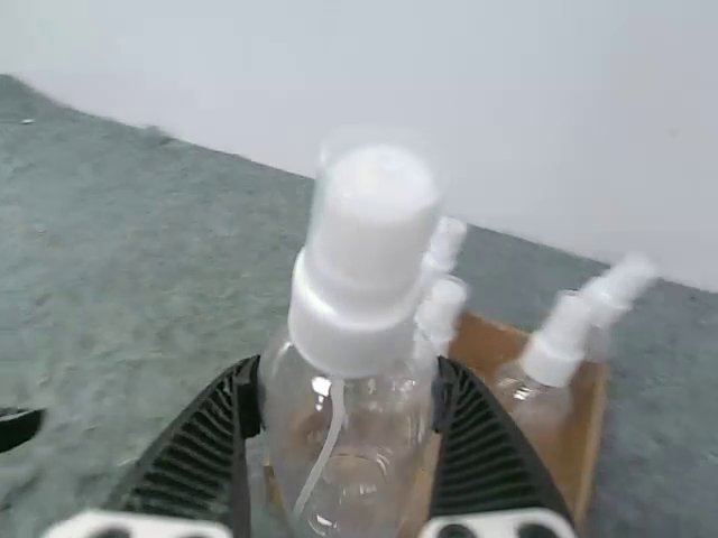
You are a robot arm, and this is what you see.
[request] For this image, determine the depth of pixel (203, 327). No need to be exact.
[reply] 43 cm
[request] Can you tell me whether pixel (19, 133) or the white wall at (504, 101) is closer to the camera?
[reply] the white wall at (504, 101)
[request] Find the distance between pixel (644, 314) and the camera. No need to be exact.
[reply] 48 cm
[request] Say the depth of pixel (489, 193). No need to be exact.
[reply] 58 cm
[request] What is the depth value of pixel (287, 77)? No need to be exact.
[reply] 57 cm
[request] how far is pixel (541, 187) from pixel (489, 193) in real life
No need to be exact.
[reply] 6 cm
